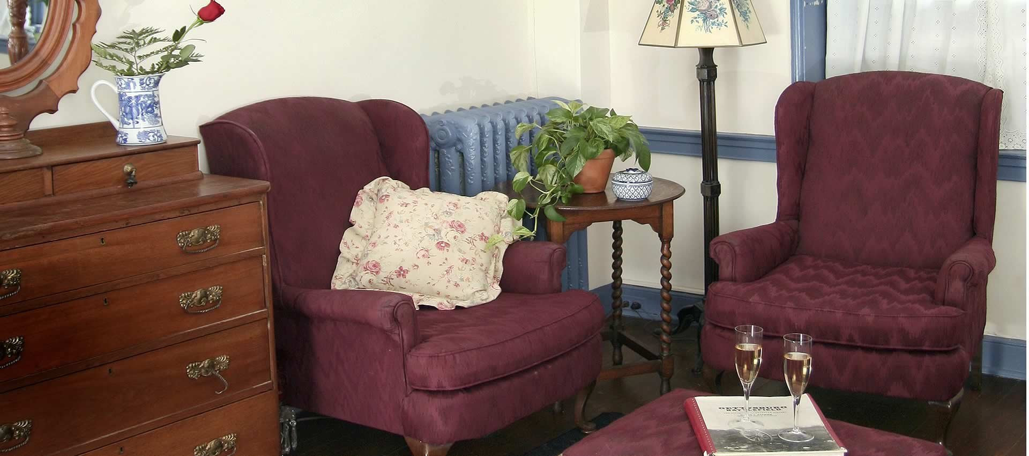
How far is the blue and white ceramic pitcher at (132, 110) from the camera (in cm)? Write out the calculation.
Opposite edges: (90, 99), (160, 99)
Real span ≈ 16.8 cm
Span in the image = 160 - 90 = 70 px
Focal length ≈ 1020 px
Distance = focal length · real span / span in the image = 1020 · 16.8 / 70 = 244.8 cm
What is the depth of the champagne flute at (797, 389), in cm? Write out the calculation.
Opposite edges: (795, 333), (795, 442)
Real span ≈ 20.7 cm
Span in the image = 442 - 333 = 109 px
Distance = focal length · real span / span in the image = 1020 · 20.7 / 109 = 193.7 cm
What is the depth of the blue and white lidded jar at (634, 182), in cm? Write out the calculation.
Opposite edges: (611, 183), (653, 183)
Real span ≈ 12.9 cm
Span in the image = 653 - 611 = 42 px
Distance = focal length · real span / span in the image = 1020 · 12.9 / 42 = 313.3 cm
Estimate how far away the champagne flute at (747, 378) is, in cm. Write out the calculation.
Opposite edges: (747, 324), (746, 430)
Real span ≈ 20.5 cm
Span in the image = √((747 - 746)² + (430 - 324)²) = 106 px
Distance = focal length · real span / span in the image = 1020 · 20.5 / 106 = 197.3 cm
